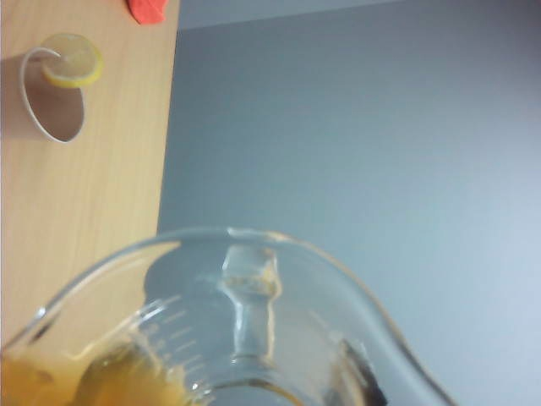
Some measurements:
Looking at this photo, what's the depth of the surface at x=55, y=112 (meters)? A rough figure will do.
~0.35 m

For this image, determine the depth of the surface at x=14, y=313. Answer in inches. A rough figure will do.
~15 in

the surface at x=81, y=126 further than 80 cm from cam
No

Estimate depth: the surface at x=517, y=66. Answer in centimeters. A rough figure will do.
~189 cm

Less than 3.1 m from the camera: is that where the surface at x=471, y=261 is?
Yes

